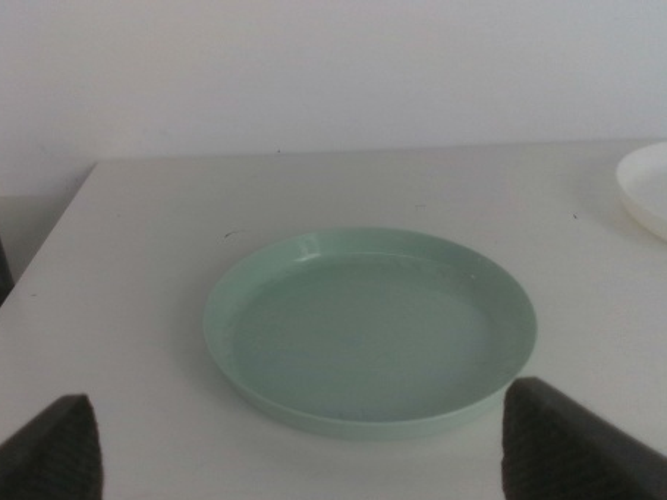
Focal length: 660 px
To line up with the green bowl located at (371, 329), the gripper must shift right.
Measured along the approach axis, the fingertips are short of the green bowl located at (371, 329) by 25.9 centimetres.
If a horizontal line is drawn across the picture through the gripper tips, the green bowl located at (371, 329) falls above it.
